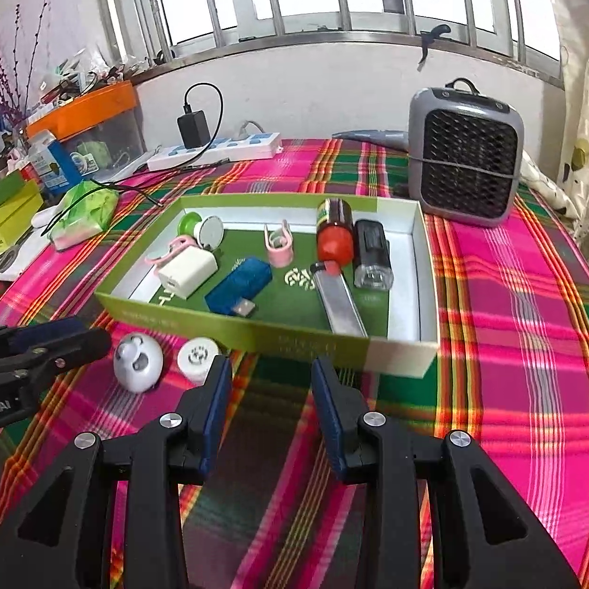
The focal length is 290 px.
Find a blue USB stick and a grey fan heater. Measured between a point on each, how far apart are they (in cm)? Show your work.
Blue USB stick: at (239, 286), depth ≈ 20.6 cm
Grey fan heater: at (467, 163), depth ≈ 19.7 cm
Difference across the image ≈ 22.7 cm
Depth difference = 20.6 - 19.7 = 0.9 cm
Total distance = √(difference across the image² + depth difference²) = √(22.7² + 0.9²) = 22.7 cm
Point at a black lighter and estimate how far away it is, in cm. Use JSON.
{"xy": [372, 253], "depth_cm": 19.9}
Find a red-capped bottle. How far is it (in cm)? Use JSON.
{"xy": [334, 232], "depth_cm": 21.2}
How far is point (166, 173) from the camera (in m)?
0.464
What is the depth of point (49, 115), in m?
0.419
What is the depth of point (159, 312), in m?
0.181
